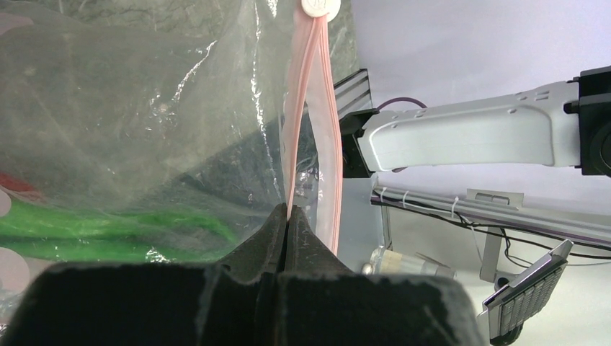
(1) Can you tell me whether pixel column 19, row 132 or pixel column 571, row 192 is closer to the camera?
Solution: pixel column 19, row 132
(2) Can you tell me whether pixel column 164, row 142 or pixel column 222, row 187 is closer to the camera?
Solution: pixel column 164, row 142
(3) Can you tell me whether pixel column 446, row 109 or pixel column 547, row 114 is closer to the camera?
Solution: pixel column 547, row 114
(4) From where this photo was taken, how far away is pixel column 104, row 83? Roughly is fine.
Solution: 273 mm
